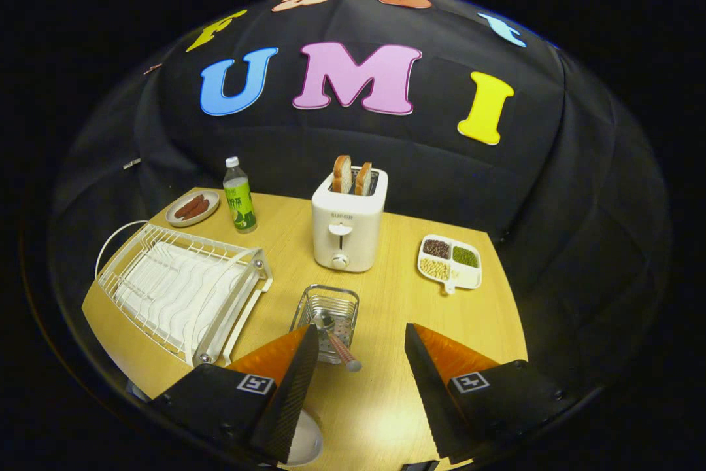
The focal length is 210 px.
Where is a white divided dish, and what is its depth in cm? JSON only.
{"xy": [456, 275], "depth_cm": 40.1}
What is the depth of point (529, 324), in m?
0.592
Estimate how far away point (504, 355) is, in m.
0.262
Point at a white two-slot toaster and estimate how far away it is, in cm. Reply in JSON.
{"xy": [346, 211], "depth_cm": 32.2}
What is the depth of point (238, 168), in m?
0.375
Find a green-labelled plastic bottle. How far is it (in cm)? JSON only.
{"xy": [236, 180], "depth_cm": 37.8}
